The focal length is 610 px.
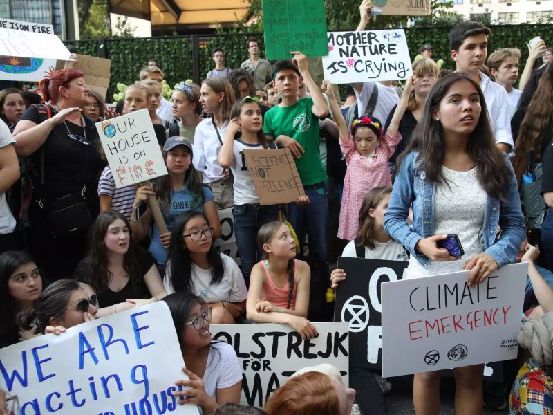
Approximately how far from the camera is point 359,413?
9.31 feet

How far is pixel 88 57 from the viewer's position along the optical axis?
6543mm

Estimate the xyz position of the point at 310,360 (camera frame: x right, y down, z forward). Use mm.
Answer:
(199, 910, 3652)

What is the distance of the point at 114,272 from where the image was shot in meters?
4.16

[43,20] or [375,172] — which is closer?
[375,172]

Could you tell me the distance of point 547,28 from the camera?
13071mm

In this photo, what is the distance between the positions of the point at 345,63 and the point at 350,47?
0.16 meters

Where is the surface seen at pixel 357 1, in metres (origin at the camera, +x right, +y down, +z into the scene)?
(2.01, -5.09, 15.19)

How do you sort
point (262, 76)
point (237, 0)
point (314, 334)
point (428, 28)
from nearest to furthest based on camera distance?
point (314, 334)
point (262, 76)
point (428, 28)
point (237, 0)

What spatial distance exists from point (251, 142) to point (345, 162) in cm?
108

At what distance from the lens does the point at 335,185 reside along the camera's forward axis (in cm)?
586

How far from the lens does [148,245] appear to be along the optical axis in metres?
4.74

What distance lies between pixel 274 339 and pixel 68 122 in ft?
7.27

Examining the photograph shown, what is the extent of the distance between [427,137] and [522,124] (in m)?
1.82

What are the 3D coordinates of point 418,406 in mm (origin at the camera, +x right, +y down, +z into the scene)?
(665, 930, 2868)

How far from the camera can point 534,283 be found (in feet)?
10.6

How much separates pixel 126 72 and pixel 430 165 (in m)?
11.8

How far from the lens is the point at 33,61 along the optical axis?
542 cm

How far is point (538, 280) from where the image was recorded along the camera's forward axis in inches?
127

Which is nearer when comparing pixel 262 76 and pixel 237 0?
pixel 262 76

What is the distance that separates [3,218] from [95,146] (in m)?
0.98

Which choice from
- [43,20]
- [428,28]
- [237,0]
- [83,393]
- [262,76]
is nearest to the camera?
[83,393]

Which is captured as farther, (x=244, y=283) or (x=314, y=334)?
(x=244, y=283)
